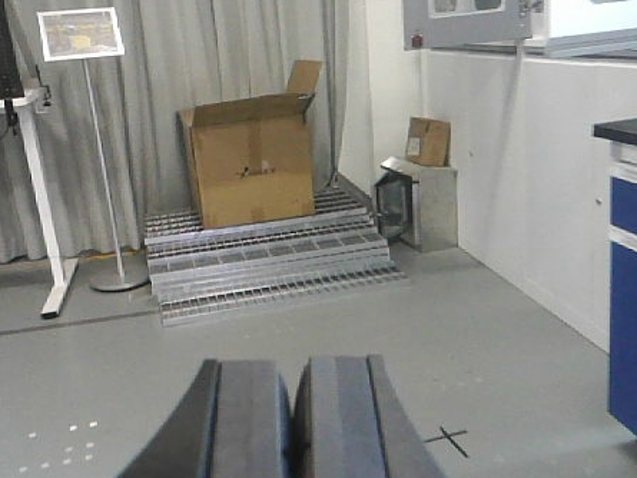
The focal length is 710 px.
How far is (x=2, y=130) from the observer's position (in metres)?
2.679

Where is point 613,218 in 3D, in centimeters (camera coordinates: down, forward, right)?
(-4.5, 155.7, 63.5)

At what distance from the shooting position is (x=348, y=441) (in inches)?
3.69

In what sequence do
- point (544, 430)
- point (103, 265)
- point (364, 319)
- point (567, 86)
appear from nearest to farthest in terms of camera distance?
point (544, 430) < point (567, 86) < point (364, 319) < point (103, 265)

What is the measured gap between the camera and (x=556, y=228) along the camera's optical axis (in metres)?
2.352

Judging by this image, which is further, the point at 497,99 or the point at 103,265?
the point at 103,265

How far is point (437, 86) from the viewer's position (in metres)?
3.179

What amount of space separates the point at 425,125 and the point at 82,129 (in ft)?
5.149

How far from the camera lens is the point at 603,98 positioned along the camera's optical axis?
199.2 centimetres

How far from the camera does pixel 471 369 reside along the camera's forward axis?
6.931 feet

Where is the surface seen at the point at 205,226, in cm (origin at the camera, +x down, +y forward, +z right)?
(-5.1, 293.0, -47.3)

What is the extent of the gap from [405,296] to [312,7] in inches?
59.46

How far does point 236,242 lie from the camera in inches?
115.87

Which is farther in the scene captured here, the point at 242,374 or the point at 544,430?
the point at 544,430

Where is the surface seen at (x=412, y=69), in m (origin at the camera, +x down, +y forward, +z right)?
(-0.820, 3.418, 0.455)

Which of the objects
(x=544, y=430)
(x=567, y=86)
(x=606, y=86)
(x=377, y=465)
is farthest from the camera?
(x=567, y=86)

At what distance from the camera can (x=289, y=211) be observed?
3016 mm

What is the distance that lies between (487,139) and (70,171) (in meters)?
1.892

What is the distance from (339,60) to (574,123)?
1537 mm

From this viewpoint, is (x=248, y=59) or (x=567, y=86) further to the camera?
(x=248, y=59)

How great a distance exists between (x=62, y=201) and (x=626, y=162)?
259.3 centimetres

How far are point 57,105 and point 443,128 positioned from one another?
1.739m

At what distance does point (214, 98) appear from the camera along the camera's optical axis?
11.175 feet
